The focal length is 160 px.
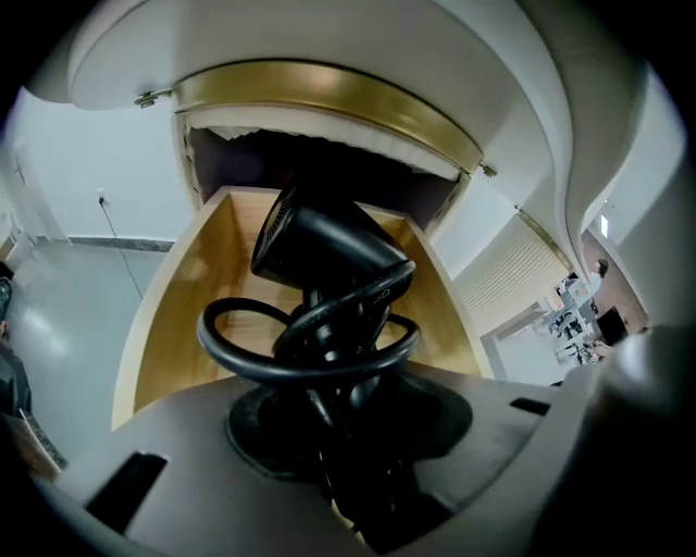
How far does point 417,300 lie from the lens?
0.587 ft

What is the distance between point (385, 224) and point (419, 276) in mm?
88

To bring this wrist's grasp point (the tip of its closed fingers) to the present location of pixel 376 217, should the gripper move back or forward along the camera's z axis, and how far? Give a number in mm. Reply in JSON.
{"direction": "forward", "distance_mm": 99}

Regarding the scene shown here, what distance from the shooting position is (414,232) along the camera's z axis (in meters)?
0.197

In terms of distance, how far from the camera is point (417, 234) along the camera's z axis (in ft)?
0.634

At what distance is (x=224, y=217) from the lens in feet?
0.487

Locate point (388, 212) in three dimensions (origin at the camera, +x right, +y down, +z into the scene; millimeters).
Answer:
(60, -89, 213)

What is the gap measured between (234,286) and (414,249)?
235mm

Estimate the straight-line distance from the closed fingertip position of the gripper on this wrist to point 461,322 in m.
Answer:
0.092

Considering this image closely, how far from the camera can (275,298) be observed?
0.204 metres

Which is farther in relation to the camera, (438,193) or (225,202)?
(438,193)

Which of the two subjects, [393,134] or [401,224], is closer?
[393,134]

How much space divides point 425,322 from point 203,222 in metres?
0.234

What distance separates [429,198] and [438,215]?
3.0 centimetres

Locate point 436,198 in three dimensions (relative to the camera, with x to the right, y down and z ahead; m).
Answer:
(0.123, -0.106, 0.192)

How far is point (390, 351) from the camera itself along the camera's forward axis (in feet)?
0.219

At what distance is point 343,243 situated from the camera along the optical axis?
9.4 centimetres

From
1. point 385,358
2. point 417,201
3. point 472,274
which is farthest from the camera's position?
point 472,274

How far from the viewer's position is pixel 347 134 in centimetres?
8.5

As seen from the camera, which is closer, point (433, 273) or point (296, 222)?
point (296, 222)

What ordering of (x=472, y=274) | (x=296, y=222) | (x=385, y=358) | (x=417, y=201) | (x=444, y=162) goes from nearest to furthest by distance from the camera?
(x=385, y=358)
(x=296, y=222)
(x=444, y=162)
(x=417, y=201)
(x=472, y=274)

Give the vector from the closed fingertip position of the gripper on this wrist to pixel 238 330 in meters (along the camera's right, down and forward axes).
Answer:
(-0.133, 0.009, 0.057)

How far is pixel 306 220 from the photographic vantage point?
0.282 ft

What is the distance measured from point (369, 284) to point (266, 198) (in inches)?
6.49

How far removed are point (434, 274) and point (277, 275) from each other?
14.7 centimetres

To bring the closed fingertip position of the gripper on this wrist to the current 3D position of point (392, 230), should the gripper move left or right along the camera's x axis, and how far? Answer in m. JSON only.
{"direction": "right", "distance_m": 0.059}

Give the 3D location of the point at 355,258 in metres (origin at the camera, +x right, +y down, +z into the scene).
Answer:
(0.006, -0.011, 0.096)
